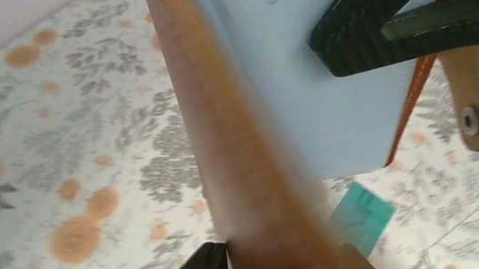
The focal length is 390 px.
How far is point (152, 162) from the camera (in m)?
0.425
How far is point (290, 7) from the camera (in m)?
0.088
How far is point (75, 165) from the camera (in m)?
0.414
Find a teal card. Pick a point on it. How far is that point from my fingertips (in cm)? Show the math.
Where the fingertips would meet: pixel (279, 264), depth ≈ 9.5 cm
Teal card: pixel (361, 215), depth ≈ 41.5 cm
Forward = object depth - fingertip depth = 41.5 - 9.5 = 32.0 cm
Right of the fingertips ≈ 9.4 cm
Down from the fingertips ≈ 6.3 cm
Distance = √(forward² + right² + down²) = √(32.0² + 9.4² + 6.3²) = 33.9 cm
